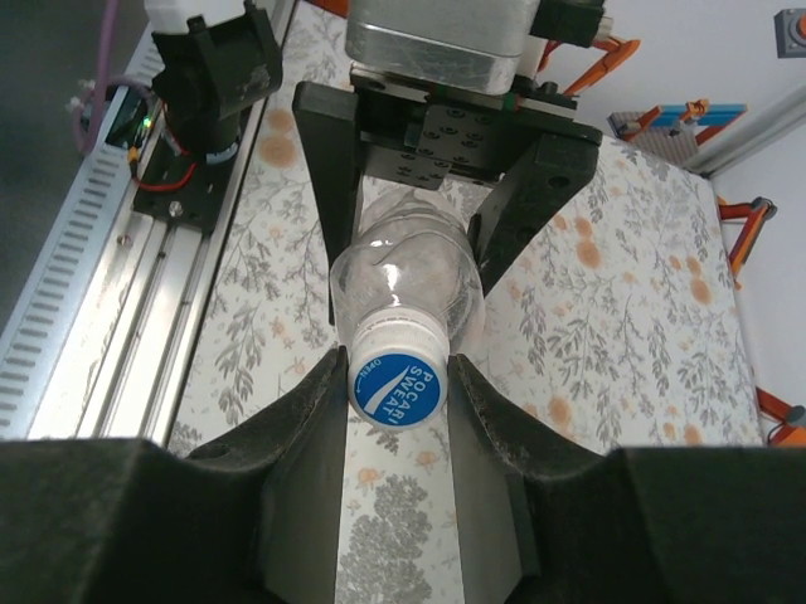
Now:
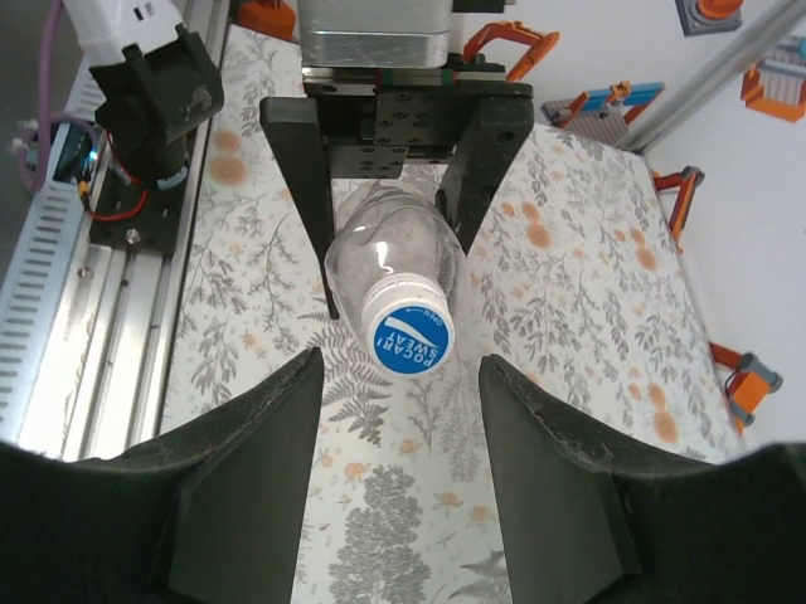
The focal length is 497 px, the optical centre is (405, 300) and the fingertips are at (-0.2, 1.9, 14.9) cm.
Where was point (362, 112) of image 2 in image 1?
[411, 116]
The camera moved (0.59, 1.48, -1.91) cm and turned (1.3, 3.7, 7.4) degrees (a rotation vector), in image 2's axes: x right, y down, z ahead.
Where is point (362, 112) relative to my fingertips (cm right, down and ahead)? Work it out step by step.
In image 1: (411, 116)
Lens distortion: small
Corrected for the turn = (411, 116) rotated by (-1.3, -3.7, -7.4) degrees = (356, 131)
Disparity in y = 131 - 112 = 19 px
Pixels from centre = 131 - 300 = -169 px
Depth = (focal length × move down - pixels from centre × move ahead) / disparity = (497 × 1.48 - (-169) × (-1.91)) / 19 = (735.56 - 322.79) / 19 = 412.77 / 19 = 21.7 cm
Right of the camera = (x - centre x) × depth / focal length = (362 - 405) × 21.7 / 497 = -1.9 cm
Down from the camera = (y - centre y) × depth / focal length = (112 - 300) × 21.7 / 497 = -8.2 cm
From the fingertips = (right, down, depth) - fingertips = (-1.9, -8.2, 21.7) - (-0.2, 1.9, 14.9) = (-1.7, -10.1, 6.8) cm
If I closed now, would that point be between the fingertips? no
